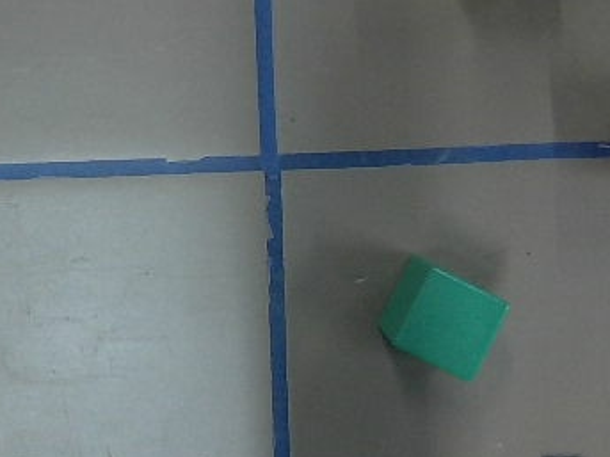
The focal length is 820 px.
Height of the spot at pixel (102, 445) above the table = 0 centimeters.
